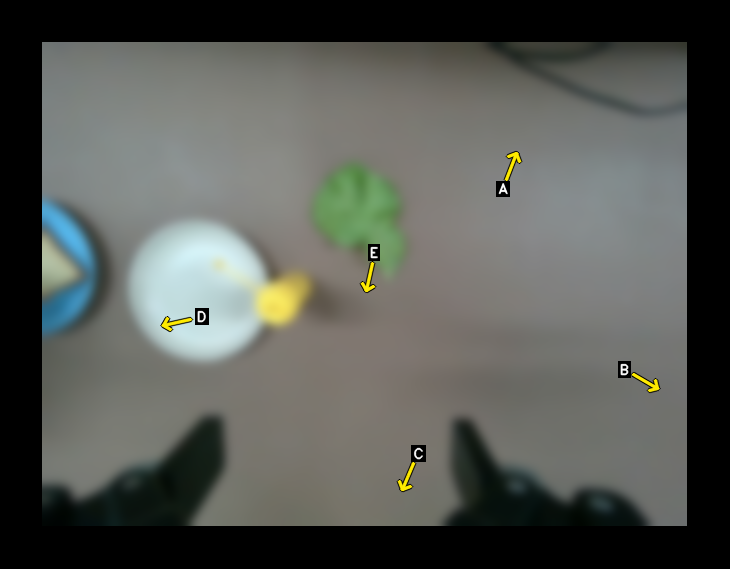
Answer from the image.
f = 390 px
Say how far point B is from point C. About 43.4 cm, straight-line.
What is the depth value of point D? It's roughly 56.8 cm from the lens.
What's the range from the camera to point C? 62.3 cm from the camera.
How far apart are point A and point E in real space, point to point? About 29.3 cm apart.
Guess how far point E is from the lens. Somewhere near 58.0 cm.
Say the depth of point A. Approximately 55.6 cm.
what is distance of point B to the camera That's 60.8 cm.
